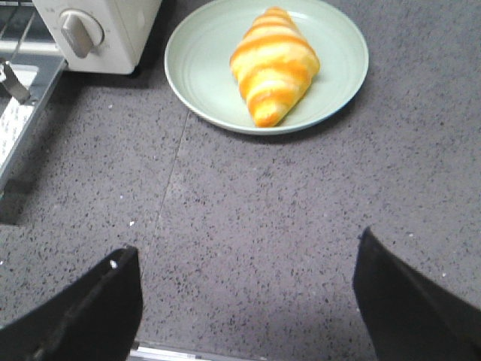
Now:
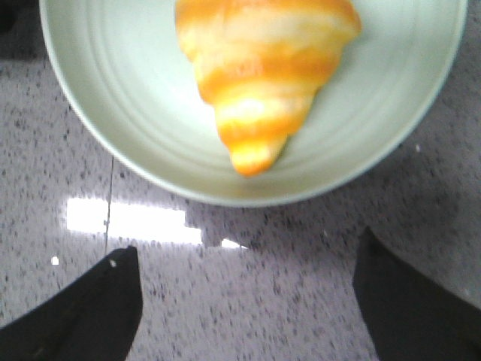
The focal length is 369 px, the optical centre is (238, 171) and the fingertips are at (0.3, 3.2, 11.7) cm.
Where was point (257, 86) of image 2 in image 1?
[270, 75]
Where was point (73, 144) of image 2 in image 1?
[160, 124]
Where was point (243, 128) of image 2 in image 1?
[263, 95]
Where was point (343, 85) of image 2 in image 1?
[315, 99]
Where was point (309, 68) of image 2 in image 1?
[296, 71]
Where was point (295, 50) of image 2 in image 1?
[289, 59]
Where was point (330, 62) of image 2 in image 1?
[306, 73]
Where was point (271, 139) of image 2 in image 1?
[277, 101]
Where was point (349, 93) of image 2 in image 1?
[318, 103]
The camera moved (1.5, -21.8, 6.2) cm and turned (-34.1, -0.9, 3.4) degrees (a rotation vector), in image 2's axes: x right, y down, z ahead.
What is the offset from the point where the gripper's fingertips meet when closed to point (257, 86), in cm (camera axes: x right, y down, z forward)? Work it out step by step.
In image 1: (270, 75)
Lens distortion: small
Corrected for the turn = (270, 75) rotated by (34.1, 0.9, -3.4) degrees = (275, -253)
Disparity in y = -253 - 86 = -339 px
Pixels from centre = -253 - 171 = -424 px
Depth = (focal length * move down - pixels from centre * move ahead) / disparity = (369 * (-21.8) - (-424) * 6.2) / (-339) = (-8044.2 - (-2628.8)) / (-339) = -5415.4 / (-339) = 16.0 cm
Right of the camera = (x - centre x) * depth / focal length = (257 - 238) * 16.0 / 369 = 0.8 cm
Down from the camera = (y - centre y) * depth / focal length = (86 - 171) * 16.0 / 369 = -3.7 cm
From the fingertips = (right, down, depth) - fingertips = (0.8, -3.7, 16.0) - (0.3, 3.2, 11.7) = (0.5, -6.9, 4.3) cm
Between the fingers? no
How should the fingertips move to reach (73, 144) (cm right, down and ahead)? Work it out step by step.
In image 1: (160, 124)
Lens distortion: small
Corrected for the turn = (160, 124) rotated by (34.1, 0.9, -3.4) degrees = (131, -146)
Disparity in y = -146 - 144 = -290 px
Pixels from centre = -146 - 171 = -317 px
Depth = (focal length * move down - pixels from centre * move ahead) / disparity = (369 * (-21.8) - (-317) * 6.2) / (-290) = (-8044.2 - (-1965.4)) / (-290) = -6078.8 / (-290) = 21.0 cm
Right of the camera = (x - centre x) * depth / focal length = (73 - 238) * 21.0 / 369 = -9.4 cm
Down from the camera = (y - centre y) * depth / focal length = (144 - 171) * 21.0 / 369 = -1.5 cm
From the fingertips = (right, down, depth) - fingertips = (-9.4, -1.5, 21.0) - (0.3, 3.2, 11.7) = (-9.7, -4.7, 9.3) cm
Between the fingers? no
